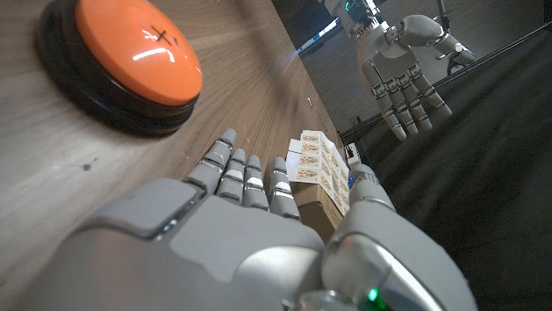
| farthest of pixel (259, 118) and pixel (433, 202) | pixel (433, 202) |
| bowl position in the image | not in frame |
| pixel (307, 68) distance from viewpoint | 1860 mm |
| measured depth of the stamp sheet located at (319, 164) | 212 mm |
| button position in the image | (127, 59) |
